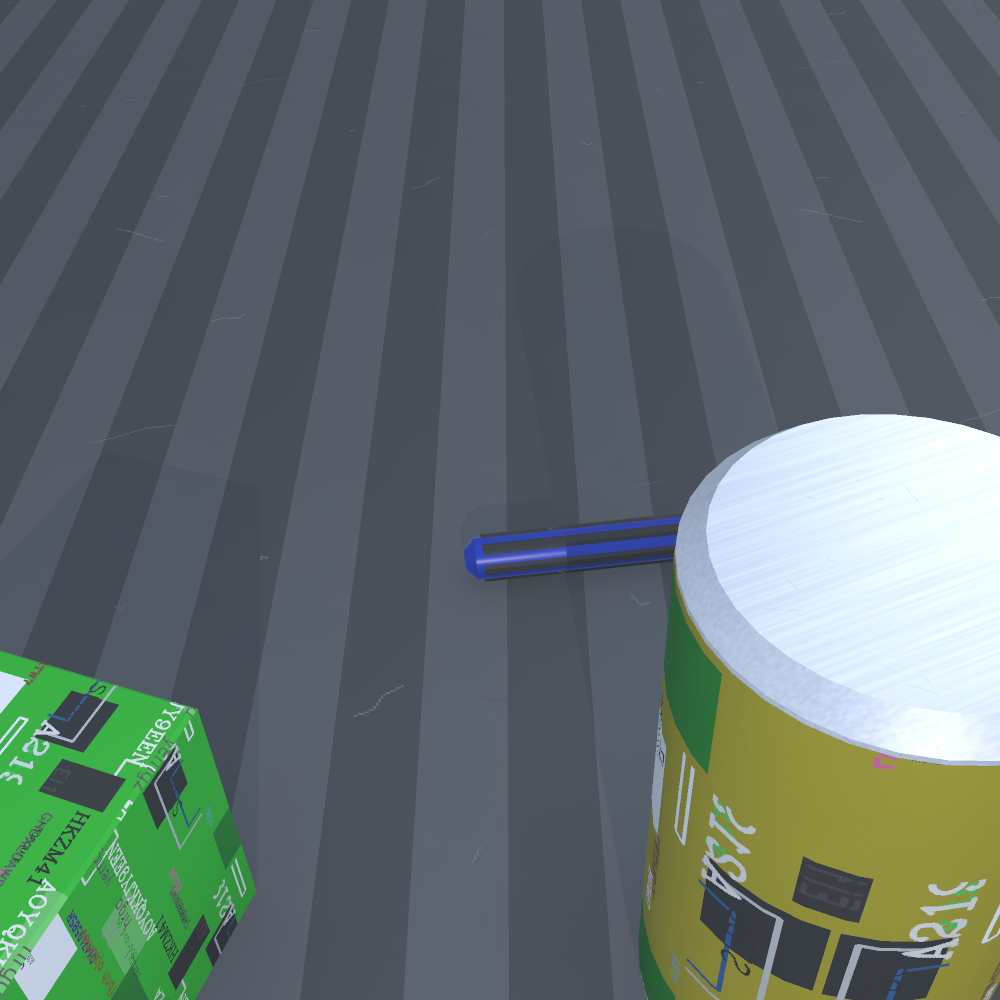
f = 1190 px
### Which has more distance from the camera: point [71, 773] or point [955, 728]?
point [71, 773]

### Out of point [76, 550] and point [529, 988], which is closer in?
point [529, 988]

### Is point [446, 489] located more distant from the camera compared to point [701, 767]? (Y/N)
Y.

### I need to know if point [697, 689] is closer than 30cm to the camera. (Y/N)
Y.

### What distance is there between point [529, 988] and point [701, 767] (centimeters)? Round it. Digits only.
10

